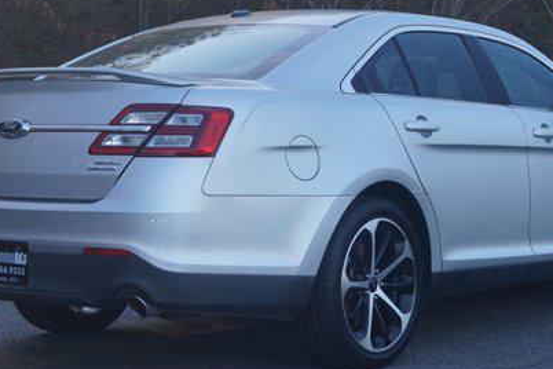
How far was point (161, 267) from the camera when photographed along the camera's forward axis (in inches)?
216

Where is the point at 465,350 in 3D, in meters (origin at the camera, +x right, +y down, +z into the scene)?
(0.94, 0.82, 6.85)

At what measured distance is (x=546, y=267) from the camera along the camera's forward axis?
748cm

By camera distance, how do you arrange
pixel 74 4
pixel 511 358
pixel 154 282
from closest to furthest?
pixel 154 282 < pixel 511 358 < pixel 74 4

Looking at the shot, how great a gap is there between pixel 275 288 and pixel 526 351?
5.51 ft

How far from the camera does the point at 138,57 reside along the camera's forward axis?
6783 mm

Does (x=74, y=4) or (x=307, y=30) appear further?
(x=74, y=4)

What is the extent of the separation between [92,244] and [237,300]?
0.63m

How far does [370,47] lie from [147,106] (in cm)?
142

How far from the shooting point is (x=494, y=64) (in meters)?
7.48

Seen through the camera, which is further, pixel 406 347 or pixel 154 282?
pixel 406 347

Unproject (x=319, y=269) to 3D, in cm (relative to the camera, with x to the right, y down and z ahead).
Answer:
(19, 36, 596)

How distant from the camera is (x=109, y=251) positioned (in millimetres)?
5527

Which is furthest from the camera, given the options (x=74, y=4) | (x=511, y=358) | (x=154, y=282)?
(x=74, y=4)

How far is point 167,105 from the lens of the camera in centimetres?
562

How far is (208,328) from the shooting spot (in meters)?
7.39

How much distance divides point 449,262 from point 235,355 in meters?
1.13

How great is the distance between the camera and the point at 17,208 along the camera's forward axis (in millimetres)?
5788

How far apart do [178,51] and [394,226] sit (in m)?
1.37

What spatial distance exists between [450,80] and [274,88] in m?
1.43

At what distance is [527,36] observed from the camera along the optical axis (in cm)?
4737

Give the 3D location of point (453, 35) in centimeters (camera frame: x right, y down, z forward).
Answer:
(93, -78, 727)
